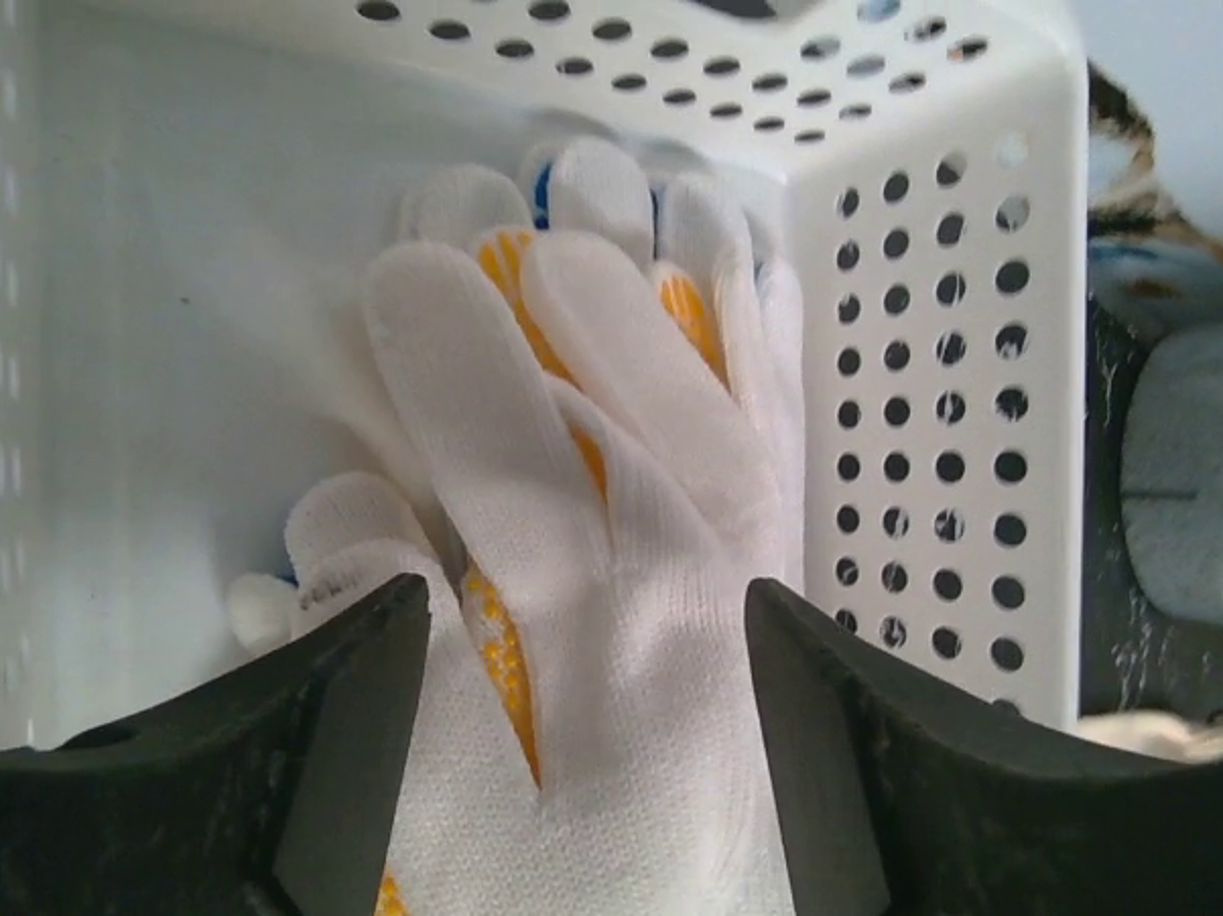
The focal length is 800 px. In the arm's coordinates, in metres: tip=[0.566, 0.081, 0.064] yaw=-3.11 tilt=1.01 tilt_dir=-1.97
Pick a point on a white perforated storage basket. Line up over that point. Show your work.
White perforated storage basket: at (183, 171)
Spot straight below the gripper: (559, 589)
Gap right in the image: about -0.065 m
Gap up in the image: about 0.080 m
Image right, in the arm's axes = (cos(yaw), sin(yaw)) = (cos(-3.11), sin(-3.11)) = (-1.000, -0.032)
Image up, in the arm's axes = (-sin(yaw), cos(yaw)) = (0.032, -1.000)
Move = gap right * image right + gap up * image up = -0.065 * (-1.000, -0.032) + 0.080 * (0.032, -1.000) = (0.068, -0.078) m
New position = tip + move = (0.566, 0.081) + (0.068, -0.078) = (0.634, 0.003) m
Length of the move = sqrt(0.068^2 + (-0.078)^2) = 0.103 m
Lined up before the move (within 0.02 m)? 0.103 >= 0.02, so no
